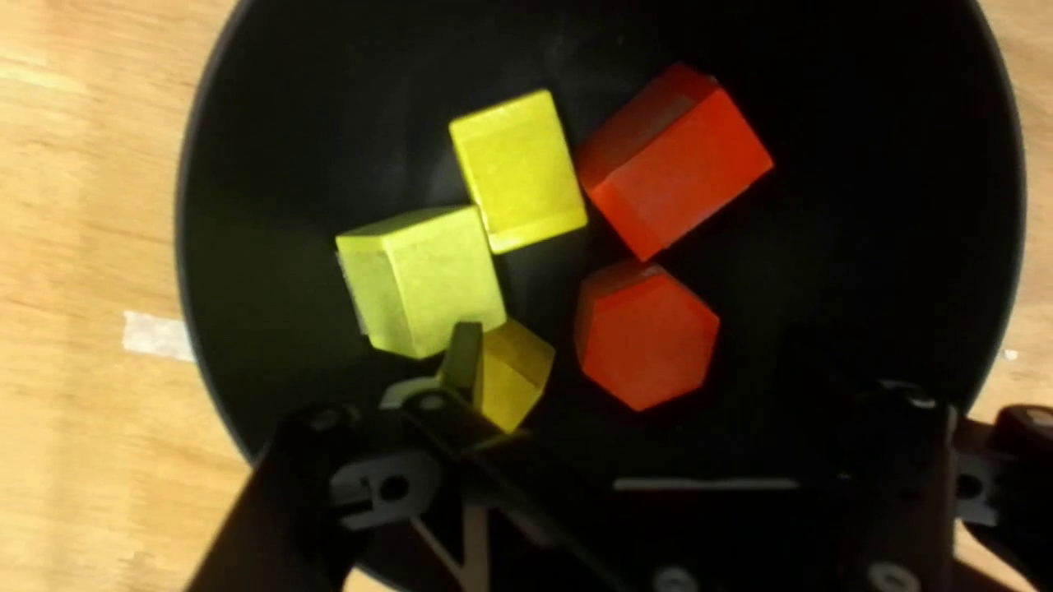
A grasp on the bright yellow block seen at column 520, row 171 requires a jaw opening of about 0.029 m.
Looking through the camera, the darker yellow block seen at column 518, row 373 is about 0.168 m away.
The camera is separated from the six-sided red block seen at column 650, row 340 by 0.167 m.
